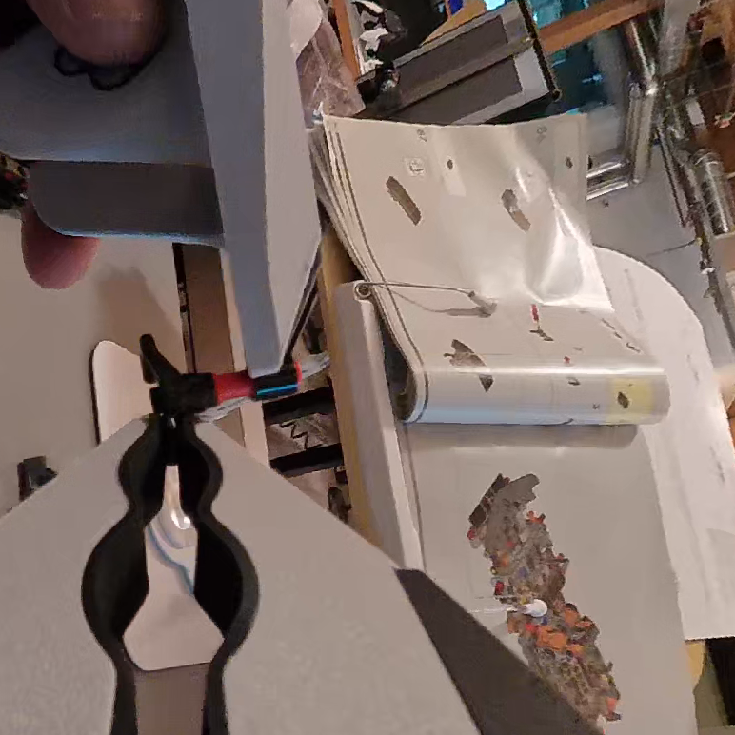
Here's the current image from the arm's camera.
Which is closer to where the photo was taken from, the open instruction booklet near (496, 294) or the small black connector near (168, 386)?
The small black connector.
Distance, the red pin near (224, 388) to the spot at pixel (181, 167)? Roughly is fine. Don't use digits.
Six centimetres.
The spot at pixel (181, 167) vs the red pin near (224, 388): is the first one farther from the camera?
Yes.
Is the spot at pixel (721, 599) farther from the camera than the spot at pixel (404, 536), or is it the other way around?
The spot at pixel (721, 599).
Roughly how far is the small black connector near (168, 386) from the open instruction booklet near (496, 294) in the actual scene? Roughly is fine. Don't use digits.
Forty-four centimetres.
